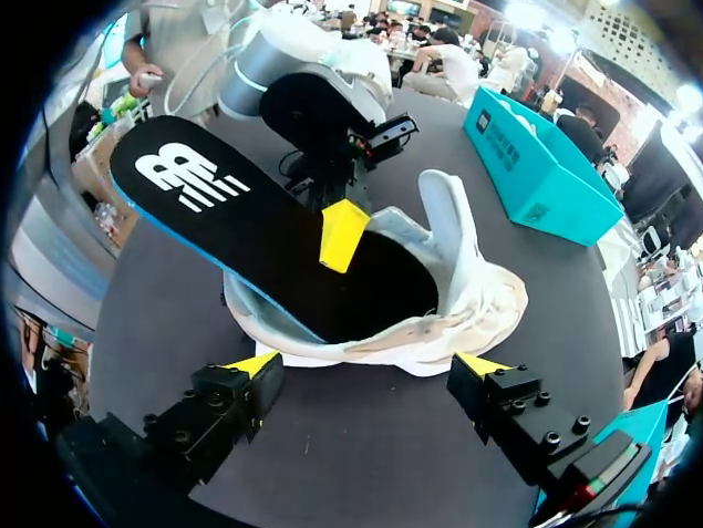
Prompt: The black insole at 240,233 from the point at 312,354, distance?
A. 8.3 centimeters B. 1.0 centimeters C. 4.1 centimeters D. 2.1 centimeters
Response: A. 8.3 centimeters

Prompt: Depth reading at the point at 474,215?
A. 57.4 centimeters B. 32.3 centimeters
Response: B. 32.3 centimeters

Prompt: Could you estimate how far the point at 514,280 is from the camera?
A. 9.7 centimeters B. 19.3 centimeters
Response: B. 19.3 centimeters

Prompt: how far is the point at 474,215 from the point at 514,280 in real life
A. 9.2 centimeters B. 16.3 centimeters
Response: B. 16.3 centimeters

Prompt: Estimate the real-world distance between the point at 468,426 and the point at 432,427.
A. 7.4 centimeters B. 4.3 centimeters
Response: B. 4.3 centimeters

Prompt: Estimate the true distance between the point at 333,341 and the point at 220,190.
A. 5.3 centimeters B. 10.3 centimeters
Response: B. 10.3 centimeters

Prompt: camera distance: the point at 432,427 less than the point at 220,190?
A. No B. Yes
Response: A. No

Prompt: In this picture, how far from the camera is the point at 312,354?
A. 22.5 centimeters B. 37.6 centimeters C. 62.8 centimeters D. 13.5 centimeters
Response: D. 13.5 centimeters

